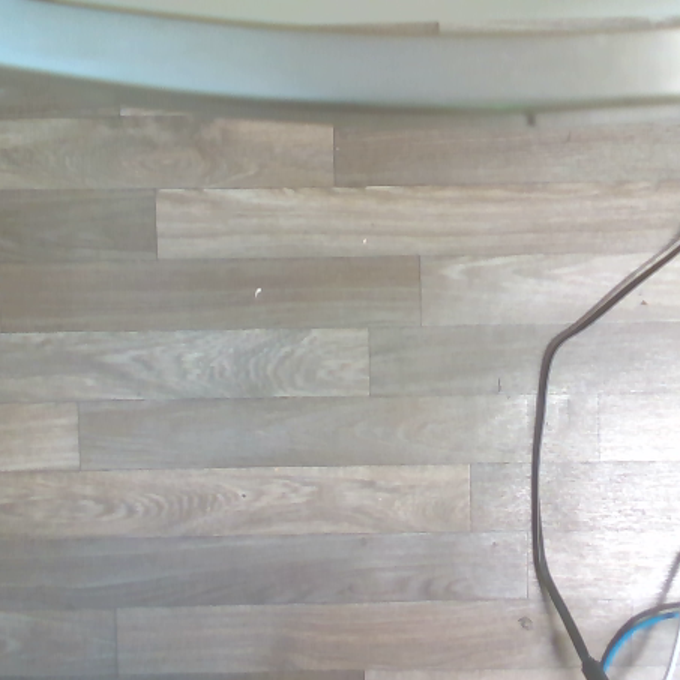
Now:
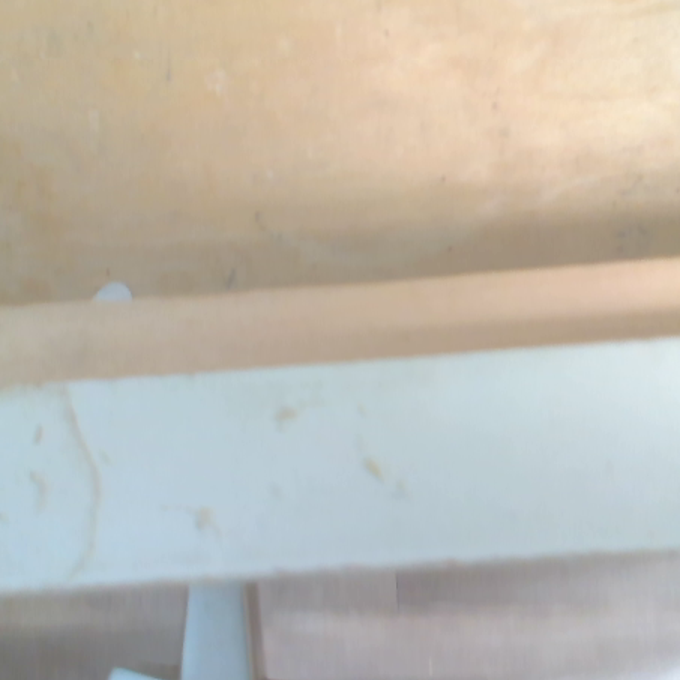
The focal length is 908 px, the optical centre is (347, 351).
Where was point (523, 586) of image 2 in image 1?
[463, 169]
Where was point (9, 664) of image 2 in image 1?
out of view
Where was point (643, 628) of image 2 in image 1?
[579, 213]
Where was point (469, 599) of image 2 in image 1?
[407, 182]
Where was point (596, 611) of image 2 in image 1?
[534, 196]
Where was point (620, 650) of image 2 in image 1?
[554, 234]
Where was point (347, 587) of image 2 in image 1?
[282, 166]
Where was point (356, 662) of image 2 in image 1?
[290, 241]
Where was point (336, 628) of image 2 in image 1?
[271, 207]
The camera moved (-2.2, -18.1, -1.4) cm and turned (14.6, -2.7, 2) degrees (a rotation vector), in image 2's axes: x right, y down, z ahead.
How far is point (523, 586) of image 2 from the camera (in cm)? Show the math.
Match in image 1: (463, 169)
Lens distortion: small
Corrected for the turn = (463, 169) rotated by (-14.6, 2.7, -2) degrees = (502, 398)
Disparity in y = 398 − 586 = -188 px
Pixels from centre = 398 − 351 = 47 px
Depth = (focal length × move down − pixels from centre × move ahead) ÷ disparity = (908 × (-18.1) − 47 × (-1.4)) ÷ (-188) = (-16434.8 − (-65.8)) ÷ (-188) = -16369 ÷ (-188) = 87.1 cm
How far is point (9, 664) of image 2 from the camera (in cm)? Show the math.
Match in image 1: out of view, so can't triangulate
Estimated depth ≈ 89.3 cm
